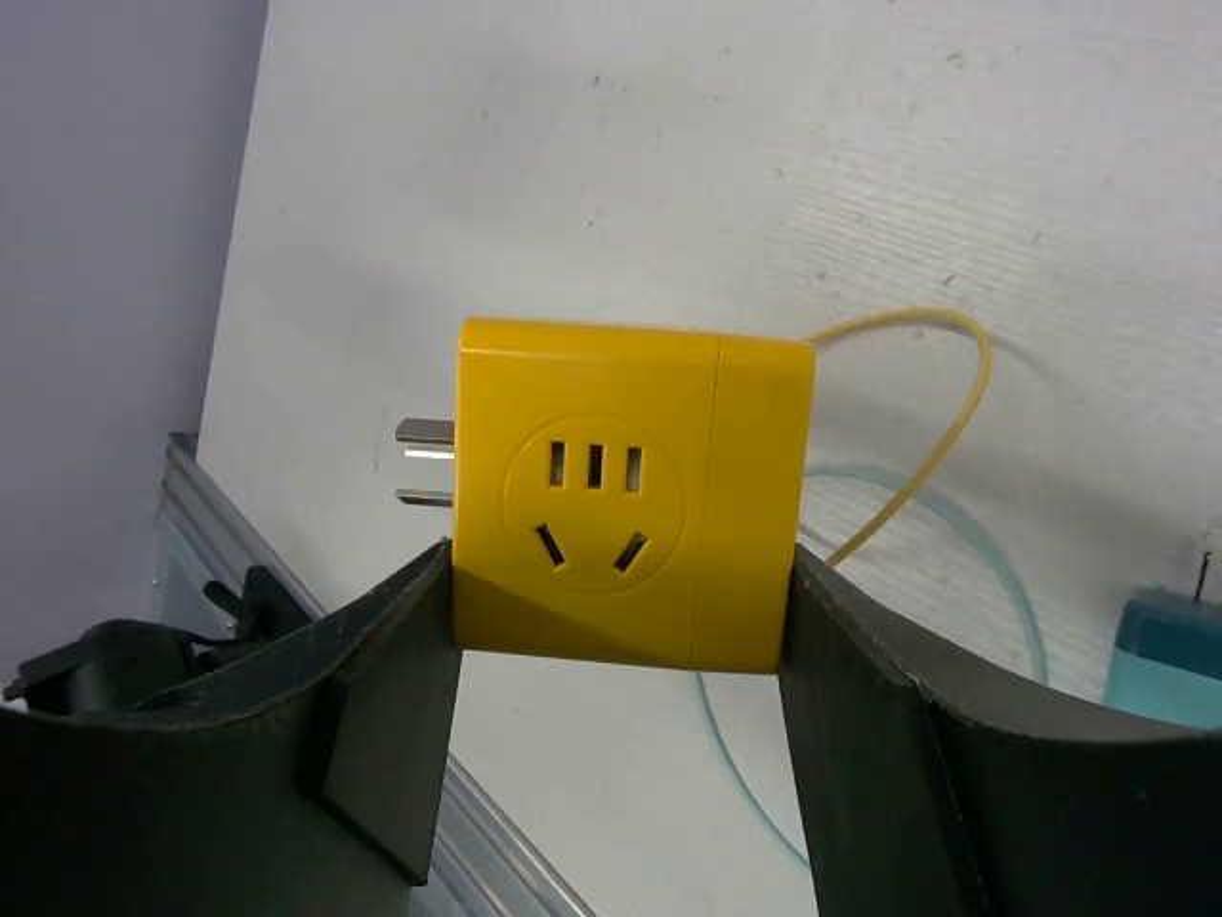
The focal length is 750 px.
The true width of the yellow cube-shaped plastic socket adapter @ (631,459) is 56 millimeters.
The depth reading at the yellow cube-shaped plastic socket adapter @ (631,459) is 123 millimeters.
